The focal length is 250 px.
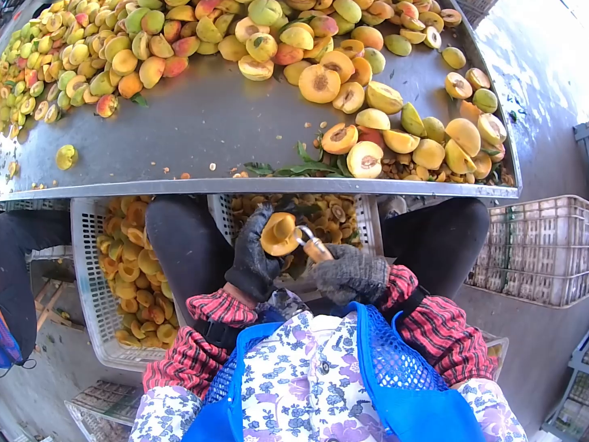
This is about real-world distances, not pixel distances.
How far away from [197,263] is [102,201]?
0.563 meters

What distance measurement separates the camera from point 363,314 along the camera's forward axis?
253 mm

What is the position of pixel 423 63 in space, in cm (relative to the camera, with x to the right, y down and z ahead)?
(29.7, -35.7, 42.8)

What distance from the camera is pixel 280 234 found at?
0.368 meters

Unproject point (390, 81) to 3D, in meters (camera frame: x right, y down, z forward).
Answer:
(0.198, -0.281, 0.423)

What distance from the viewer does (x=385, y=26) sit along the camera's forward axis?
43.7 centimetres

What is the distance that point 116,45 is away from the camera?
0.324m

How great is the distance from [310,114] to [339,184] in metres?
0.152

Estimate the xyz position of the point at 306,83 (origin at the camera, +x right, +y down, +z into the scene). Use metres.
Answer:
(0.021, -0.236, 0.384)

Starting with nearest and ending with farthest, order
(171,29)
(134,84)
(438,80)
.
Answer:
(171,29), (134,84), (438,80)

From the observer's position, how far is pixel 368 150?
35.9cm

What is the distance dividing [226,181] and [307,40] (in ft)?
0.956

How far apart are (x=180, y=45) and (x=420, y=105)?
1.628 feet

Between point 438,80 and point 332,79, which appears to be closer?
point 332,79

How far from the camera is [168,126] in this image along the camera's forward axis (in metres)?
0.402

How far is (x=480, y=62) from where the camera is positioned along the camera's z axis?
40.1cm

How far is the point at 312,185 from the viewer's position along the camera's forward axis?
13.84 inches

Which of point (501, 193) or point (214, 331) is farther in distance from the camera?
point (501, 193)

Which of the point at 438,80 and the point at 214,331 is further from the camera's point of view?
the point at 438,80

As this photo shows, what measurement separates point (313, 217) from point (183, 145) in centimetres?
35.1

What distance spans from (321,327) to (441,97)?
0.513 metres

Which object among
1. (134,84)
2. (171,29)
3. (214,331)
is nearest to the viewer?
(214,331)

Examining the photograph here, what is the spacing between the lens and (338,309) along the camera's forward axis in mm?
348
